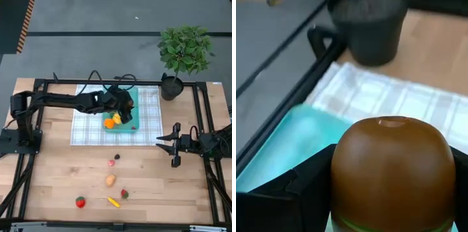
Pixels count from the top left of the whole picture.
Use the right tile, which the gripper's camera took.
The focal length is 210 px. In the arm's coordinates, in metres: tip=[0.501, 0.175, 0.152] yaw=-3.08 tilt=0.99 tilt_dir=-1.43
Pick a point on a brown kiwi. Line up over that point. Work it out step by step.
Brown kiwi: at (393, 173)
Going straight down, the gripper lands at: (390, 154)
Error right in the picture ≈ 0.002 m
Error up in the picture ≈ -0.024 m
Picture right, in the arm's axes = (cos(yaw), sin(yaw)) = (cos(-3.08), sin(-3.08)) = (-0.998, -0.062)
Picture up, in the arm's axes = (-sin(yaw), cos(yaw)) = (0.062, -0.998)
Move = error right × picture right + error up × picture up = 0.002 × (-0.998, -0.062) + (-0.024) × (0.062, -0.998) = (-0.003, 0.024) m
Goal = tip + move = (0.501, 0.175) + (-0.003, 0.024) = (0.498, 0.199) m
Length of the move = √((-0.003)² + 0.024²) = 0.024 m
Lined up to begin with (within 0.02 m)? 0.024 ≥ 0.02, so no
